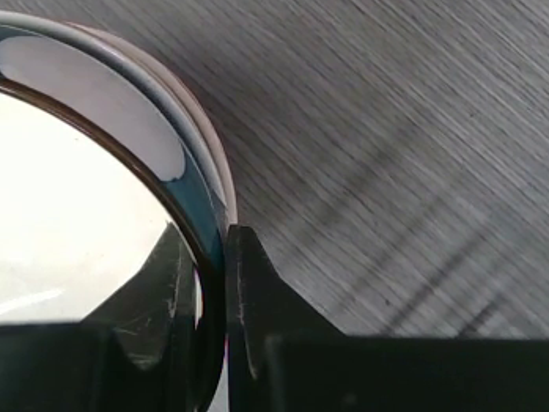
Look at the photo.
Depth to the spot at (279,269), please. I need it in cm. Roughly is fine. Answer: 24
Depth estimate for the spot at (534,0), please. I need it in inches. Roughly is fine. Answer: 8
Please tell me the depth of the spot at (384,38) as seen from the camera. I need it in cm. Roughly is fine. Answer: 22
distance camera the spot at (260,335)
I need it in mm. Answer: 81
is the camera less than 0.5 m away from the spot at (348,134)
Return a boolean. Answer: True
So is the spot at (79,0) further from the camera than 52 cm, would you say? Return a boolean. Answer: False
